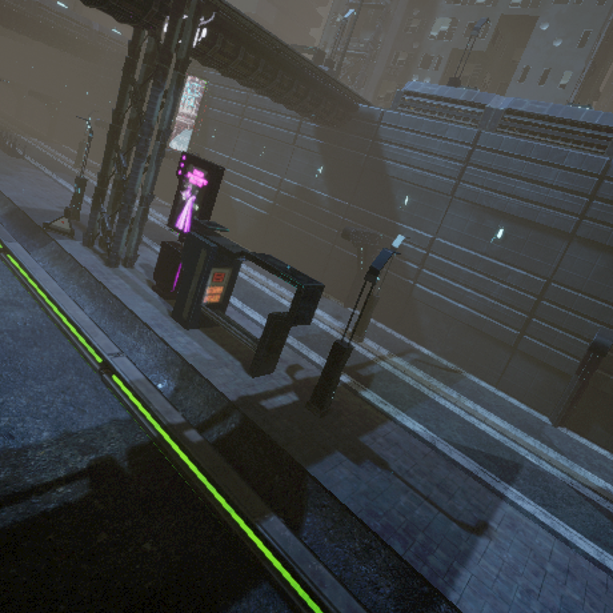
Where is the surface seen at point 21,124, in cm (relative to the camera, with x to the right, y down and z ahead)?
(-3834, -2454, 5368)

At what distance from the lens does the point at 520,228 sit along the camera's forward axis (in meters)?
21.5

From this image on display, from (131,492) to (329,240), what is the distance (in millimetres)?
20511

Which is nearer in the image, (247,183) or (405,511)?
(405,511)

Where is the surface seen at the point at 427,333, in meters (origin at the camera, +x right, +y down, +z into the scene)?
(6.74, 1.42, 24.62)

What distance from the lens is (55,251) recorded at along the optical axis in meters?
19.4

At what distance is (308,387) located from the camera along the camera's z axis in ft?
50.8

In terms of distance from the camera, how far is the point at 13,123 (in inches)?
2056

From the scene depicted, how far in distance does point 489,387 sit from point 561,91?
2461cm

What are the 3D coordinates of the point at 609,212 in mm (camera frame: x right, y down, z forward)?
(13388, -4249, 19204)

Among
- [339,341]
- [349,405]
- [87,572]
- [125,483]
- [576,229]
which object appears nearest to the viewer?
[87,572]

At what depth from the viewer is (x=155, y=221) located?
97.9ft

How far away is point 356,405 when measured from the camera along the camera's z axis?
15.5m

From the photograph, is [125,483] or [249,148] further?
[249,148]

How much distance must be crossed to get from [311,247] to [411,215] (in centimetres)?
718

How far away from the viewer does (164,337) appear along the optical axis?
14945 millimetres

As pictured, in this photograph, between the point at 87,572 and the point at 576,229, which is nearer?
the point at 87,572

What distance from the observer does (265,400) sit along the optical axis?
1366 cm

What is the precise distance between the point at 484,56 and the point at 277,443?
38466 millimetres

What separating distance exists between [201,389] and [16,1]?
45.3 meters

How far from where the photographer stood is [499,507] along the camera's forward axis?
42.9ft

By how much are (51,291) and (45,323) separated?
1.41m

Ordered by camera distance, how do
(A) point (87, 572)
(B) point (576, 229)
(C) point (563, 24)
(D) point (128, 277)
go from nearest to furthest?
(A) point (87, 572) < (D) point (128, 277) < (B) point (576, 229) < (C) point (563, 24)
